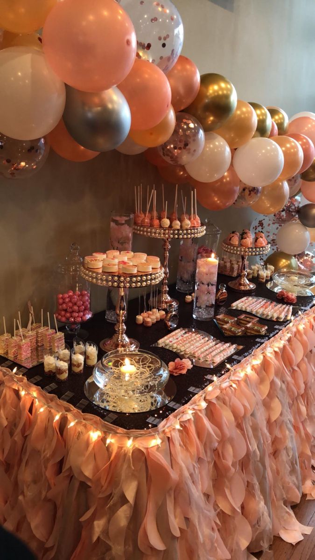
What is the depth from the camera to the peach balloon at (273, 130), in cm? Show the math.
Edges: (273, 121), (270, 137)
True span parallel to the image plane ≈ 9.5 cm
Span in pixels = √((273 − 270)² + (137 − 121)²) = 16 px
Focal length ≈ 430 px
Distance = focal length × true span / span in pixels = 430 × 9.5 / 16 = 255.3 cm
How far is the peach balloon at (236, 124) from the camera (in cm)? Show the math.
Edges: (253, 108), (227, 143)
True span parallel to the image plane ≈ 19.9 cm
Span in pixels = √((253 − 227)² + (143 − 108)²) = 44 px
Distance = focal length × true span / span in pixels = 430 × 19.9 / 44 = 194.5 cm
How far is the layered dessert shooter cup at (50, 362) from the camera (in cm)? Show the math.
Edges: (49, 352), (49, 375)
True span parallel to the image plane ≈ 7.7 cm
Span in pixels = 375 − 352 = 23 px
Distance = focal length × true span / span in pixels = 430 × 7.7 / 23 = 144.0 cm
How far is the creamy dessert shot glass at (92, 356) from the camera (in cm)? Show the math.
Edges: (91, 342), (91, 366)
True span parallel to the image plane ≈ 8.7 cm
Span in pixels = 366 − 342 = 24 px
Distance = focal length × true span / span in pixels = 430 × 8.7 / 24 = 155.9 cm
